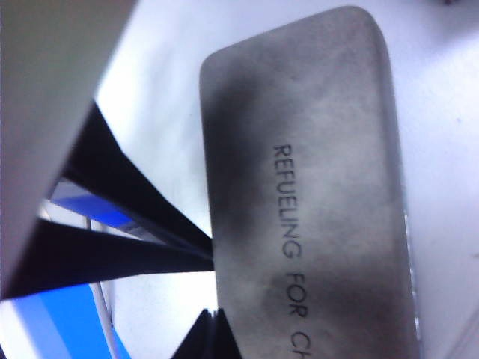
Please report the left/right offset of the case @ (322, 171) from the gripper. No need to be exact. right: 32 millimeters
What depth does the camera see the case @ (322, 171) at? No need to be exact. 103 millimeters
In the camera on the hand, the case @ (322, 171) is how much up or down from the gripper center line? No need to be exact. up: 30 millimeters
